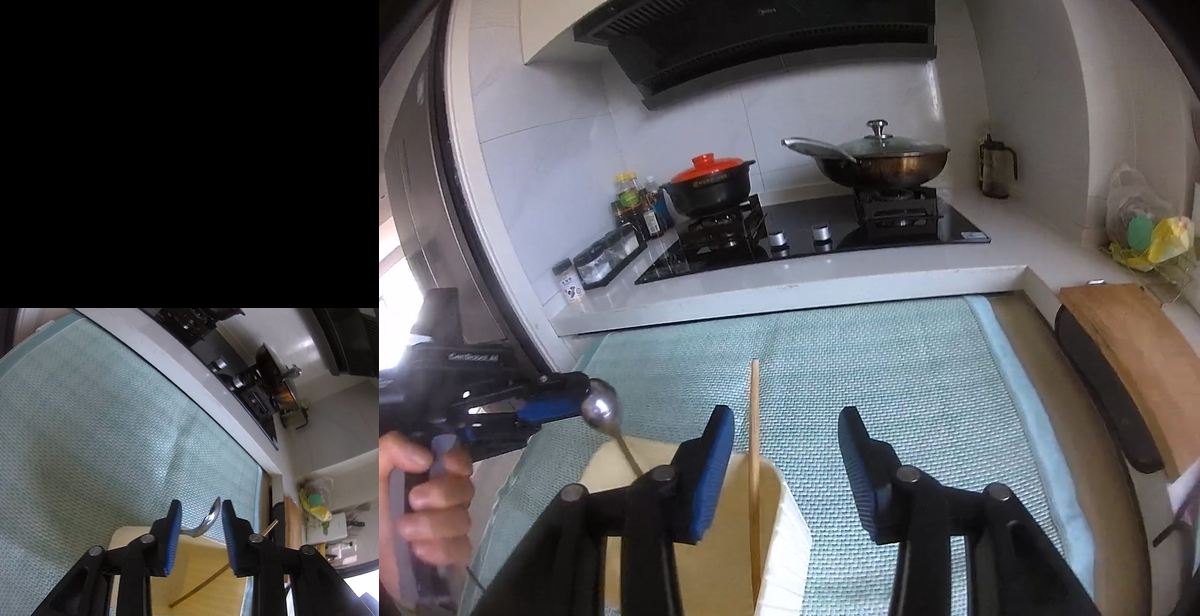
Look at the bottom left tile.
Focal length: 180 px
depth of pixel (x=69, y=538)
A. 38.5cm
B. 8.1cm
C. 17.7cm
C
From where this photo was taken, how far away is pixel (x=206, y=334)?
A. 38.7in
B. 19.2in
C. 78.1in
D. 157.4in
B
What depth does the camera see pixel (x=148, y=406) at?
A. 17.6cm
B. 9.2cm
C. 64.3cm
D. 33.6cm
D
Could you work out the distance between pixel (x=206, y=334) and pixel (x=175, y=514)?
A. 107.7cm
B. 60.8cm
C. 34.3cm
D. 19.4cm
B
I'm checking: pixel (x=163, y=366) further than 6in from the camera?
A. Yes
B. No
A
